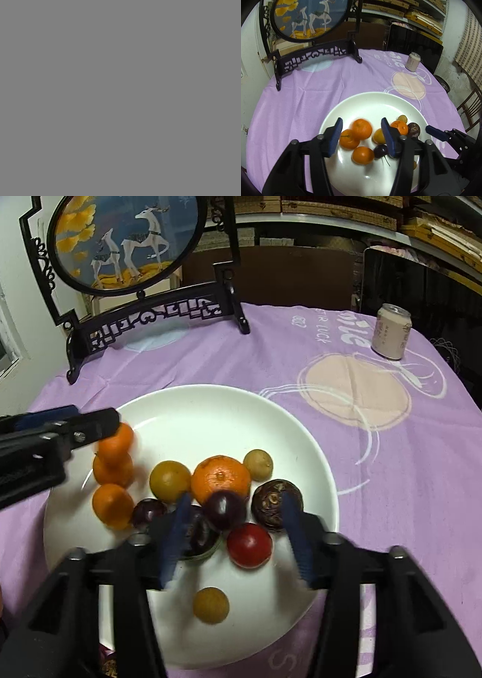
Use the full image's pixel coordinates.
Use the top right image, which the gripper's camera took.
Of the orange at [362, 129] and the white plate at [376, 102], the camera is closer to the orange.
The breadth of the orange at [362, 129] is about 35 millimetres.
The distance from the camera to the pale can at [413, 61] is 380 millimetres.
